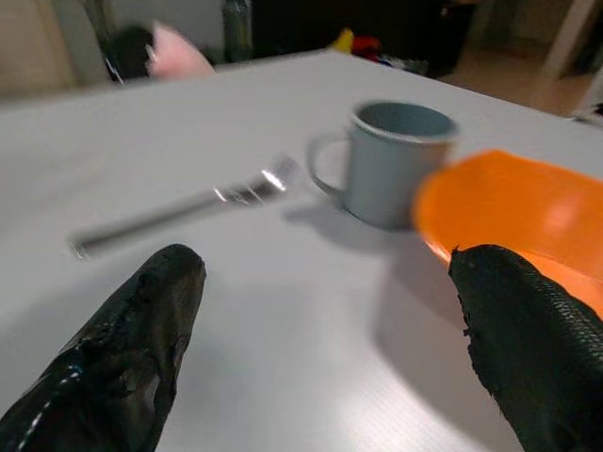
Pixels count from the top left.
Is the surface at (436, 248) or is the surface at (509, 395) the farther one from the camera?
The surface at (436, 248)
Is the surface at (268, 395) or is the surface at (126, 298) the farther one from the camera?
The surface at (268, 395)
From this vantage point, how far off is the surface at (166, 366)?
75 millimeters
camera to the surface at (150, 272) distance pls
79 millimeters
